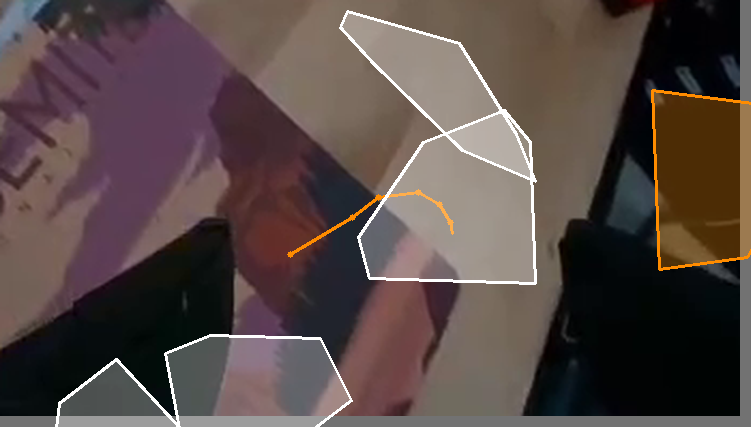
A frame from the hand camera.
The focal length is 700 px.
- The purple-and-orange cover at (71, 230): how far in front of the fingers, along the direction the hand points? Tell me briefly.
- About 10.3 centimeters, forward only.
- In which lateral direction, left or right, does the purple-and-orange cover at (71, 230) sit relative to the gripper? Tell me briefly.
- Looks like left.
